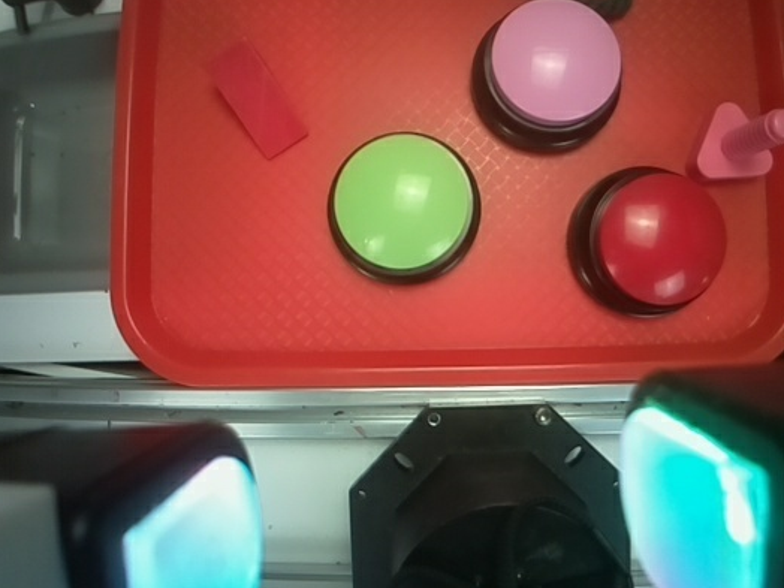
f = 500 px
The green button seen at (403, 204) — how wide is it in reality, in inches?
Something like 2.8 in.
I'm wondering how far the red tray seen at (292, 328) is from the green button seen at (403, 204). (in inches)
~3.9 in
what is distance of the red tray seen at (292, 328) to the camera
(in inches)
The red tray seen at (292, 328) sits about 11.2 in away.
